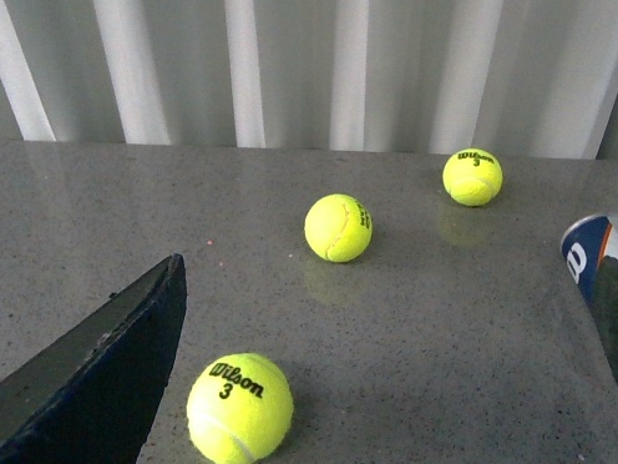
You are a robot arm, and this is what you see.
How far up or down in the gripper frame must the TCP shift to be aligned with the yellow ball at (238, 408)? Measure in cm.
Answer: 20.6 cm down
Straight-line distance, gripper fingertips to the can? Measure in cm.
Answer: 40.4 cm
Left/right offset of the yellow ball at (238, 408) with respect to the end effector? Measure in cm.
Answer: 7.0 cm to the left
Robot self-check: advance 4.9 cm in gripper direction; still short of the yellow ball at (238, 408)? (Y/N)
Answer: Y
